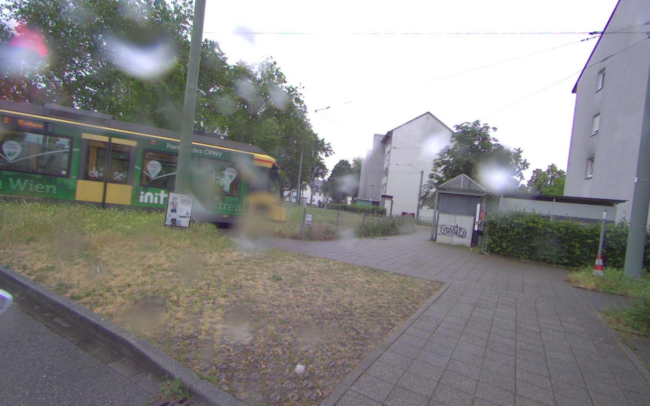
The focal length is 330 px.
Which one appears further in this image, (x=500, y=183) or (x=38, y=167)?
(x=500, y=183)

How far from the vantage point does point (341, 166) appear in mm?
76728

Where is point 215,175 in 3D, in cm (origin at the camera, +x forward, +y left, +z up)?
(1231, 408, 131)

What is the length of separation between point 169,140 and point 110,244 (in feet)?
19.0

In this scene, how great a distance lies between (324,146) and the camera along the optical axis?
47.7 m

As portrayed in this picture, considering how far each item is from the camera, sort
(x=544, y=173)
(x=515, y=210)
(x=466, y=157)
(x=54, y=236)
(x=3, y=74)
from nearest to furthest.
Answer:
1. (x=54, y=236)
2. (x=515, y=210)
3. (x=3, y=74)
4. (x=466, y=157)
5. (x=544, y=173)

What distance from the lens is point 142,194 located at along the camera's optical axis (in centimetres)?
1143

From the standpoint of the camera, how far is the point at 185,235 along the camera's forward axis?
8.47 m

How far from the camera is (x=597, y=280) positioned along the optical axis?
792cm

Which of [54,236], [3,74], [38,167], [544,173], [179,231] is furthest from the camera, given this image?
[544,173]

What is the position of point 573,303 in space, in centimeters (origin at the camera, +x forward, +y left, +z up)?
(644, -477, -170)

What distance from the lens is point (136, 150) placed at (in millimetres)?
11281

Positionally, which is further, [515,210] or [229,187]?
[229,187]

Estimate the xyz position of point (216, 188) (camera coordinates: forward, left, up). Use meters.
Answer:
(12.44, 4.10, 0.84)

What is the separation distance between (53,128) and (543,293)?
46.1 feet

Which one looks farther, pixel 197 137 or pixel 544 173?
pixel 544 173

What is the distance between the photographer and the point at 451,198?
16.1 meters

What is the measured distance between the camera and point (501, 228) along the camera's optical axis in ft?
40.3

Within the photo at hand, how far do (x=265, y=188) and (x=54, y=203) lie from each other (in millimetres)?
6574

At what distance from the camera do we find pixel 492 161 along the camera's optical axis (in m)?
35.9

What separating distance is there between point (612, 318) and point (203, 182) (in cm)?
1169

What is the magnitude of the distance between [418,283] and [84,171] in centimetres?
1062

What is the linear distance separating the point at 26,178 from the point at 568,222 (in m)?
17.4
